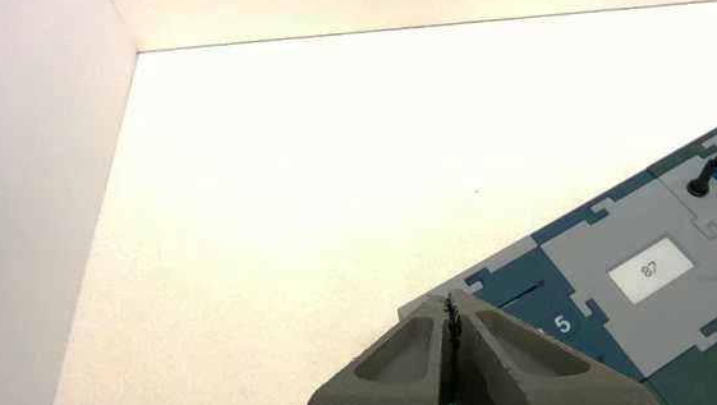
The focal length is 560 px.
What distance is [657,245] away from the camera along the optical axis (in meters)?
0.336

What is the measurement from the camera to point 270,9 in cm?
57.9

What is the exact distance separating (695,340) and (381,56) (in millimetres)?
393

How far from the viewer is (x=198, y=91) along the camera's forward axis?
57.4 centimetres

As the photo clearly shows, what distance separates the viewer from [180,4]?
57.5 cm

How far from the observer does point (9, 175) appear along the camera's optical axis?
0.402 meters

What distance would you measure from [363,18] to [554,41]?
0.198 metres

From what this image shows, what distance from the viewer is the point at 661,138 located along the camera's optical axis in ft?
1.473

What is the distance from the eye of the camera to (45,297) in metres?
0.417

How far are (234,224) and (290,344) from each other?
4.79 inches

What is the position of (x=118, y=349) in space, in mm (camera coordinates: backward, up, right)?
(-420, -109, -175)

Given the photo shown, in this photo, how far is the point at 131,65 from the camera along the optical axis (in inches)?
23.10

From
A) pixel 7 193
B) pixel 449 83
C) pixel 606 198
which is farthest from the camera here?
pixel 449 83

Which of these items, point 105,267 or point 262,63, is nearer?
point 105,267

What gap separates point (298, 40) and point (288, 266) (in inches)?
10.69

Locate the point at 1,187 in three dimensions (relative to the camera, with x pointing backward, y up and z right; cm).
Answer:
(-39.4, 1.0, -23.8)

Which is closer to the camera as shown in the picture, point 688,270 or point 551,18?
point 688,270

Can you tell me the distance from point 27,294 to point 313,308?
0.196 meters

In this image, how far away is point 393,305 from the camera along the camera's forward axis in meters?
0.407

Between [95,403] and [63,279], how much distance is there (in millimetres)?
100

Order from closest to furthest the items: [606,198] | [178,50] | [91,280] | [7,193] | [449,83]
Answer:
[606,198], [7,193], [91,280], [449,83], [178,50]

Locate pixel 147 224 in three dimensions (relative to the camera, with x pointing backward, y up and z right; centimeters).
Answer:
(-48.1, -1.9, -17.5)

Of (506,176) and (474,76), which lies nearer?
(506,176)
